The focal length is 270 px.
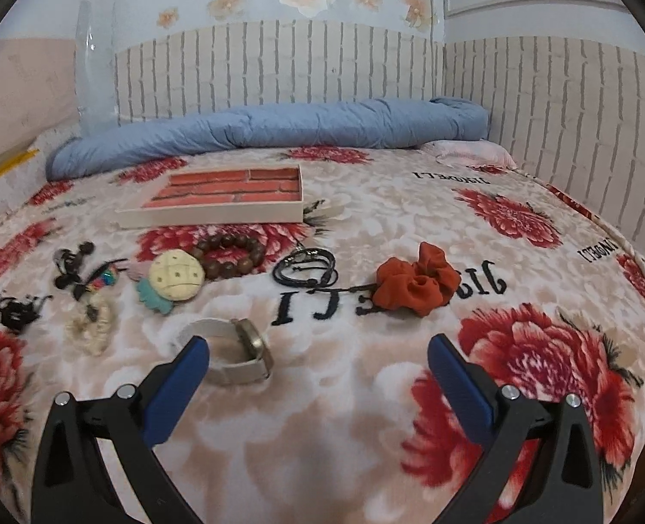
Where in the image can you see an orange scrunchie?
(420, 281)

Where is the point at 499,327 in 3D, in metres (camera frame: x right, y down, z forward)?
(0.180, 0.067, 0.219)

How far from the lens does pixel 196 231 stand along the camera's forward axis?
0.365 metres

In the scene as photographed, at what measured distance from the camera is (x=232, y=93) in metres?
1.073

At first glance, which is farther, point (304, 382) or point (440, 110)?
point (440, 110)

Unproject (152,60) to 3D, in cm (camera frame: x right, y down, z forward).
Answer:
(-86.5, -103.3, 84.2)

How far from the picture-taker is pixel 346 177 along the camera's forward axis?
0.572 m

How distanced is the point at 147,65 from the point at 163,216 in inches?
48.61

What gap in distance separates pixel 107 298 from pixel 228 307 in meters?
0.162

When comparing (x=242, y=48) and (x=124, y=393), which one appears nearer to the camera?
(x=124, y=393)

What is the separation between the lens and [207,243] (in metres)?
0.323

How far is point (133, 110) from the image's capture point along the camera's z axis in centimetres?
96.7

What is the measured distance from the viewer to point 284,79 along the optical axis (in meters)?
1.083

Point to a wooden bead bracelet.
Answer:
[230,251]

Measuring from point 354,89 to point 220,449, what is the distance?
147.5cm

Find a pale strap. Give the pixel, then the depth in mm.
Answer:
(239,354), 199 mm

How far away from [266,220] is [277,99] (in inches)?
42.19

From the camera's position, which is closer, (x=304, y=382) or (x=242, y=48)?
(x=304, y=382)

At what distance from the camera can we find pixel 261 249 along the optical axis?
32.6 cm

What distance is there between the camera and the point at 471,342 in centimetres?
20.7
